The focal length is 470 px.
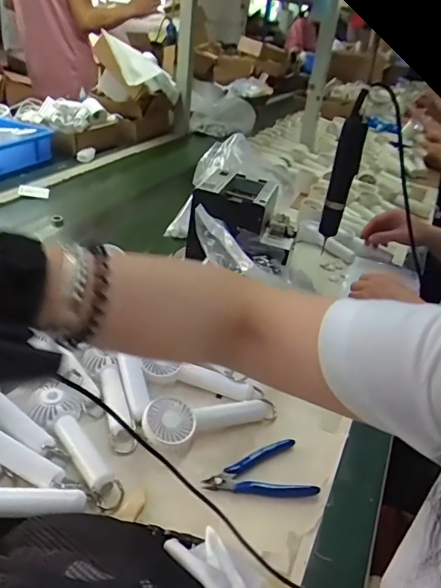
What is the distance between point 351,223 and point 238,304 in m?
0.773

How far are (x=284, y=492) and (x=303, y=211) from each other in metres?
0.690

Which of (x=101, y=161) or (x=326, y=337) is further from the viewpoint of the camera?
(x=101, y=161)

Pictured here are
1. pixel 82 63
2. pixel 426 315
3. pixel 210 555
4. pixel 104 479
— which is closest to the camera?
pixel 426 315

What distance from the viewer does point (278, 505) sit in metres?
0.481

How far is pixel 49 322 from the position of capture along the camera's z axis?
29.0 cm

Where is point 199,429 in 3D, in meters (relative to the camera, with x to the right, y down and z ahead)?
(-0.024, 0.152, 0.529)

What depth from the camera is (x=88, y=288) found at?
286 mm

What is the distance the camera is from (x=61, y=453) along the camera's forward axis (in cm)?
47.6

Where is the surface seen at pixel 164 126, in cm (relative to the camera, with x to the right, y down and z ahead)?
(-19.5, -58.2, 164.0)

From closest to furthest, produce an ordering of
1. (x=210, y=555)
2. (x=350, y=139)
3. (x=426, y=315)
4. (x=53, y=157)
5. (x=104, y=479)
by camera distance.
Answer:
(x=426, y=315)
(x=210, y=555)
(x=104, y=479)
(x=350, y=139)
(x=53, y=157)

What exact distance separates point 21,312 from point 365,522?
0.401 meters

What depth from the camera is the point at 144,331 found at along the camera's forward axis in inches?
12.47

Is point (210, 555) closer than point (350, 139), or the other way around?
point (210, 555)

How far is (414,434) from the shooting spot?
0.289 metres

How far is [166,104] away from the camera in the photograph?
1.544m

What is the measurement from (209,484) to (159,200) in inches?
44.87

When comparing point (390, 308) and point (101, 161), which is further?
point (101, 161)

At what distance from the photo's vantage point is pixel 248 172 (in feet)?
3.425

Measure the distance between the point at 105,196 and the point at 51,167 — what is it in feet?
0.802

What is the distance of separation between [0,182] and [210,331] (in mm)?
937

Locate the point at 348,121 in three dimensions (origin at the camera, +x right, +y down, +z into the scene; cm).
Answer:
(19.9, -26.7, 73.0)

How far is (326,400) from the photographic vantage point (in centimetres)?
33.1
